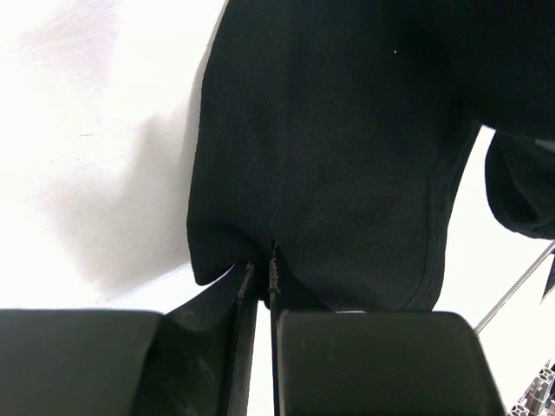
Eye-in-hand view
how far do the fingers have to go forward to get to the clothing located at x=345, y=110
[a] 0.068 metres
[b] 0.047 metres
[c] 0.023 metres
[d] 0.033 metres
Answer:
[b] 0.047 metres
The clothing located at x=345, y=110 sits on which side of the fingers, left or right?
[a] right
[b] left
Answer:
[a] right
